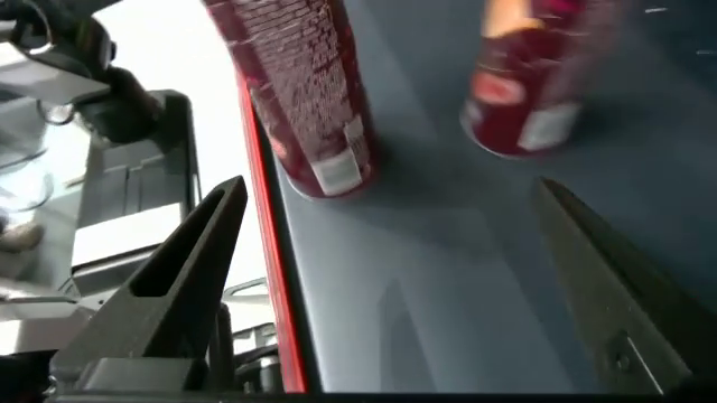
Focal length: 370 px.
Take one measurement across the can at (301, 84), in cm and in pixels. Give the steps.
Physical span ≈ 5.0 cm
Edge pixels: (255, 106), (357, 60)
Span in the image = √((357 − 255)² + (106 − 60)²) = 112 px
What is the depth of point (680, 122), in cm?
22.3
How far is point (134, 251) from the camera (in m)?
0.421
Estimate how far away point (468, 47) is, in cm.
29.1
